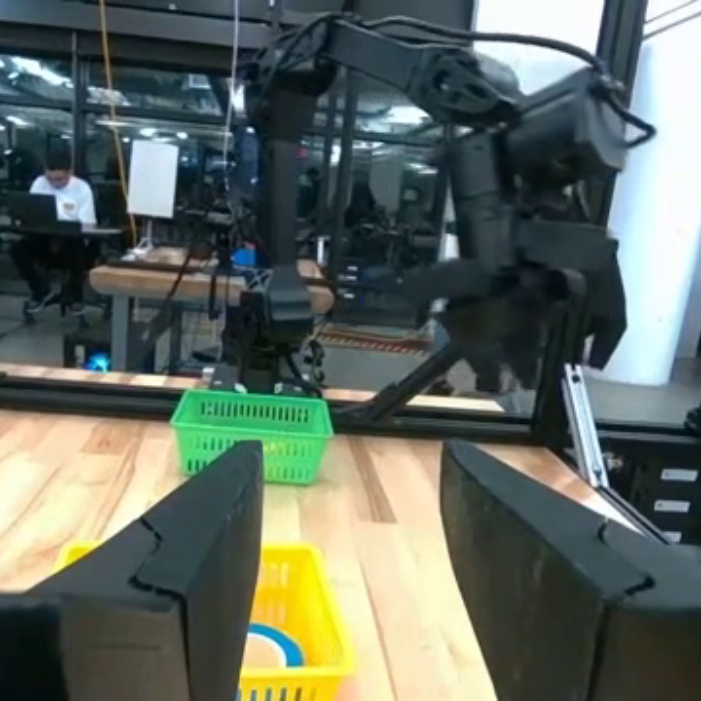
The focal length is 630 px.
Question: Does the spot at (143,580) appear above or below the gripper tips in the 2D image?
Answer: below

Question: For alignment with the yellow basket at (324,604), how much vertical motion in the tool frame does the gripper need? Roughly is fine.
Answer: 198 mm down

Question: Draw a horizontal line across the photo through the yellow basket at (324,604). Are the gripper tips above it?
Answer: yes

